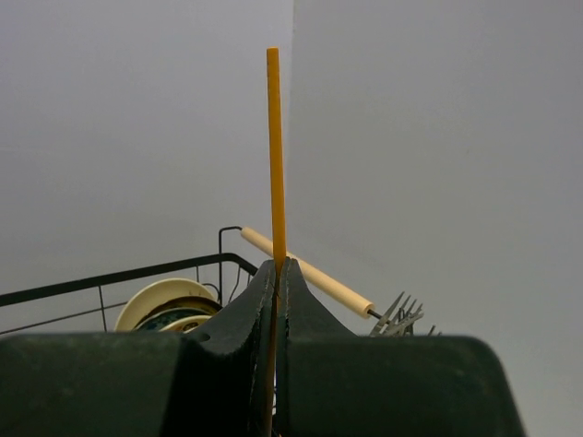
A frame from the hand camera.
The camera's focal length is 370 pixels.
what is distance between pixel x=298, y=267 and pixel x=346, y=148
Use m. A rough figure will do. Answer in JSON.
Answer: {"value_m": 0.44}
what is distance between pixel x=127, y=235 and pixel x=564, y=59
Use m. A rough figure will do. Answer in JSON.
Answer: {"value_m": 0.57}
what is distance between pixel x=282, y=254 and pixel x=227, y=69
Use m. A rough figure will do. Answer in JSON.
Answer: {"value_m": 0.50}
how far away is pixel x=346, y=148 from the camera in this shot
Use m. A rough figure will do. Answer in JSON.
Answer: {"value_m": 0.55}
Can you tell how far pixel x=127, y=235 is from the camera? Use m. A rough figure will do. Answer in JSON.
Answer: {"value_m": 0.55}
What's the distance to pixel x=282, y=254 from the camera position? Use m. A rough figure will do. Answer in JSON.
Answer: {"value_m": 0.15}
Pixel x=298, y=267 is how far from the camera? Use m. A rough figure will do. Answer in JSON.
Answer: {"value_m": 0.14}
